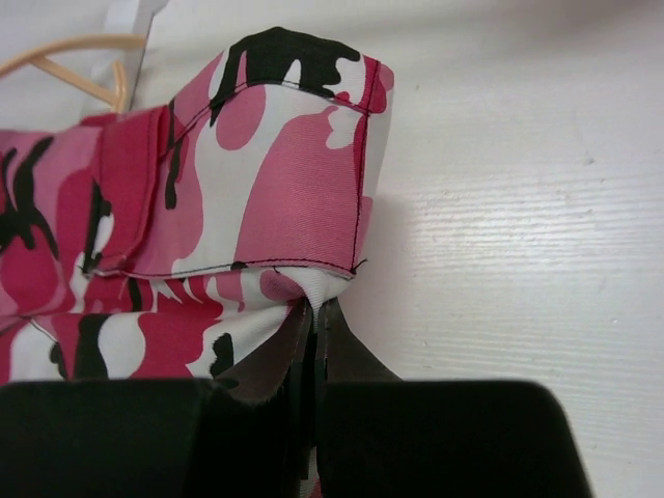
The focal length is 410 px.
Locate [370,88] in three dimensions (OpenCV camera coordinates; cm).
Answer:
(1.4, -6.2, 15.4)

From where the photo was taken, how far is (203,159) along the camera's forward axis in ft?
0.575

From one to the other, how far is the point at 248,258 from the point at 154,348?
2.47 inches

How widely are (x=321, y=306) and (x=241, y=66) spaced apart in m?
0.106

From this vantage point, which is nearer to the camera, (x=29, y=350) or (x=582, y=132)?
(x=29, y=350)

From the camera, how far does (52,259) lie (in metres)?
0.258

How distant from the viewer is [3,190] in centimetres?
27.3

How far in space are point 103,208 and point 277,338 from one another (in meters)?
0.188

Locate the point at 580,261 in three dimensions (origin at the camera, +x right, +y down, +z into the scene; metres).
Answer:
(0.145, 0.006, 0.240)

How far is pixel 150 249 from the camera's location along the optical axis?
0.699 ft

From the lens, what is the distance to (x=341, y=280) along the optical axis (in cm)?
14.0

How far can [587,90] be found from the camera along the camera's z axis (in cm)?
26.3

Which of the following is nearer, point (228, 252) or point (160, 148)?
point (228, 252)

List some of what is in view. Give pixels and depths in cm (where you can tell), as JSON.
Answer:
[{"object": "hanger", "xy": [78, 44]}, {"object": "trousers", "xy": [301, 166], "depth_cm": 14.4}]

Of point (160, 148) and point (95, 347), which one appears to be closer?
point (95, 347)

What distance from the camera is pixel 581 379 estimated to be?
22.6cm

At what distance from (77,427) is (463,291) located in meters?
0.242

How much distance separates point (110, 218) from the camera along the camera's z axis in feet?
0.766
